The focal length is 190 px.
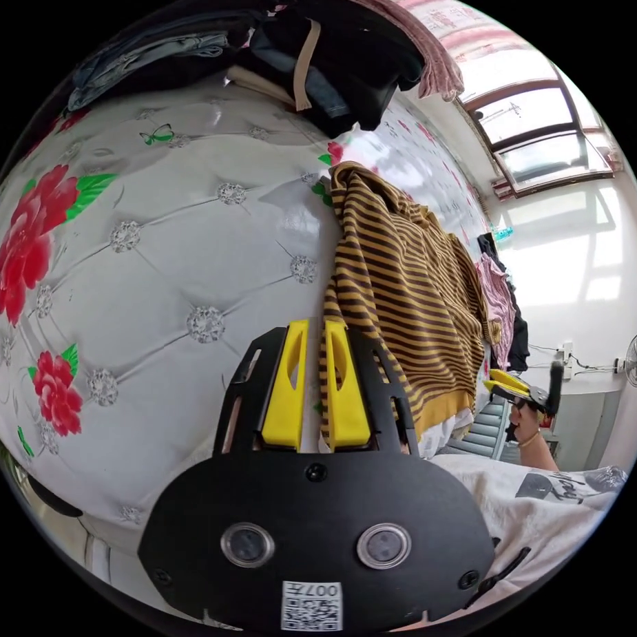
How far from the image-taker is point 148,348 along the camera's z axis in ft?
0.436

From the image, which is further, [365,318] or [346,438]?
[365,318]

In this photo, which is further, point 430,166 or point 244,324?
point 430,166

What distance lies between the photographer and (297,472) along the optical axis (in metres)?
0.045

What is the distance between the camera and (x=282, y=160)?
0.230m

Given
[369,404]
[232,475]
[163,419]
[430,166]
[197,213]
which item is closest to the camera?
[232,475]

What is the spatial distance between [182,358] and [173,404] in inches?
1.75

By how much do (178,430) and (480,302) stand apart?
2.562 ft

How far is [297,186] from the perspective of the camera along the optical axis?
0.238 metres

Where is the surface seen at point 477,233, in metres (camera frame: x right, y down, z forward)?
(1.036, -0.565, 0.933)

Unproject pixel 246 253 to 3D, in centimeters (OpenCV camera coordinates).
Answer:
(-7.7, -6.9, 19.3)

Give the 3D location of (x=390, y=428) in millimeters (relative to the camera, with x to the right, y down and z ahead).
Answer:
(27, 41, 62)

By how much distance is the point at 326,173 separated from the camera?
27.2 centimetres

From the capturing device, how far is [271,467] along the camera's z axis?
0.046m

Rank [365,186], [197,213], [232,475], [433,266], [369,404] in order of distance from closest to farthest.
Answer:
[232,475] < [369,404] < [197,213] < [365,186] < [433,266]

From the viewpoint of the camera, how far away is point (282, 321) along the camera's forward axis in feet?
0.676

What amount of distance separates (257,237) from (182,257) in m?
0.084

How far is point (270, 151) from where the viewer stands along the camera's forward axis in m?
0.221

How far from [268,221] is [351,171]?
6.72 inches

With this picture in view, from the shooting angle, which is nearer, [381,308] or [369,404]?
[369,404]

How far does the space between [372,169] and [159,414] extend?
0.544 meters

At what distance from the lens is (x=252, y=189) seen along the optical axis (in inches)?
7.96

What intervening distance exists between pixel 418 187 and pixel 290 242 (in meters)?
0.527
